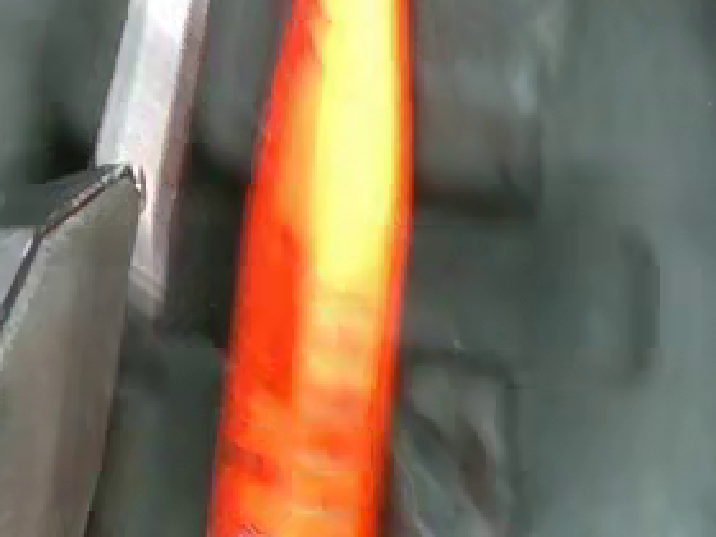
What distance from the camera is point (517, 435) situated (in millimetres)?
108

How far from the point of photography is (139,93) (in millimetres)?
105

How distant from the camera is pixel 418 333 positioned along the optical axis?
108 mm

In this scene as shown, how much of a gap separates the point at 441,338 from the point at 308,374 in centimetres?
1.8

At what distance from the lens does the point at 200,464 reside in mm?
99

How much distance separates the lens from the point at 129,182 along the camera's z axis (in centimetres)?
10.4

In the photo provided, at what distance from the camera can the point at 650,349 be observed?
110mm

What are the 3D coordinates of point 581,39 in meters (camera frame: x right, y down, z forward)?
(0.026, -0.026, 0.114)

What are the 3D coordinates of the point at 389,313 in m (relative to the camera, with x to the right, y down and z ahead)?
(0.003, 0.004, 0.103)

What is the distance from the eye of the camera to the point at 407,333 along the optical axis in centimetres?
10.8

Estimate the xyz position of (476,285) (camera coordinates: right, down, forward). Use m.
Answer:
(0.013, 0.002, 0.111)

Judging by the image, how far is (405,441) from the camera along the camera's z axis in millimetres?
105

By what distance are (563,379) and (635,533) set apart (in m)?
0.02

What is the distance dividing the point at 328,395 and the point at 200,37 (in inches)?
1.61

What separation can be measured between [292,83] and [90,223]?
26 millimetres

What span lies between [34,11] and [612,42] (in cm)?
6.4

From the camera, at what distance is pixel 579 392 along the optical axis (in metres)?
0.11
